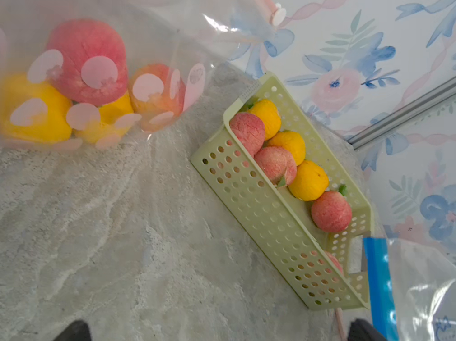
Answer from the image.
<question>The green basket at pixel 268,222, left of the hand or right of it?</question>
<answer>Right.</answer>
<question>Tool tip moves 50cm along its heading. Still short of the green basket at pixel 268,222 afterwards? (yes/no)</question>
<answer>No.</answer>
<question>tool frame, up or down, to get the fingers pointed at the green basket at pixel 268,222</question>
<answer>Down.</answer>
